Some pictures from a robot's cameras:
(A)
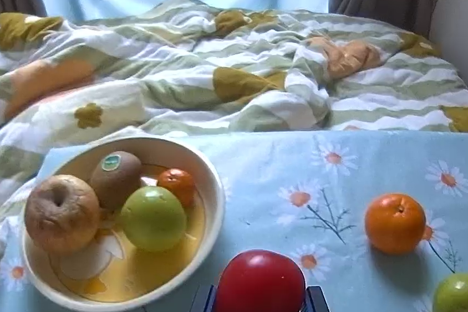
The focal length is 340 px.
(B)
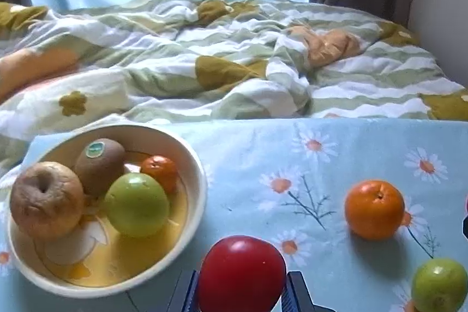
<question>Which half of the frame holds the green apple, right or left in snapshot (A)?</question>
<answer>Left</answer>
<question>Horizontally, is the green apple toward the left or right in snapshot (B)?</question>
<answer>Left</answer>
